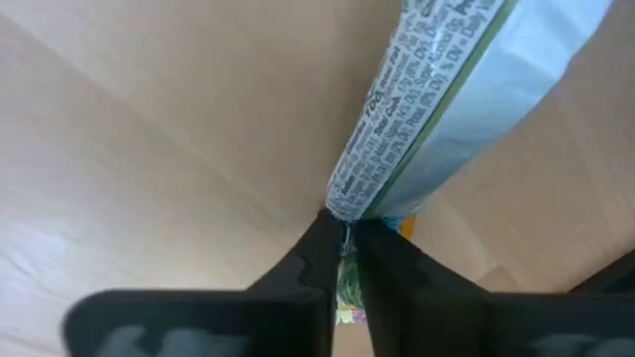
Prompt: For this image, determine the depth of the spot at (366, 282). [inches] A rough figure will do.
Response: About 4 inches from the camera.

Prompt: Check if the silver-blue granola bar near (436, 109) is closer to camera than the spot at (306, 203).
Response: yes

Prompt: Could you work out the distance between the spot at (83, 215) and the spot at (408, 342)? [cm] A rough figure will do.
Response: Straight line: 9 centimetres.

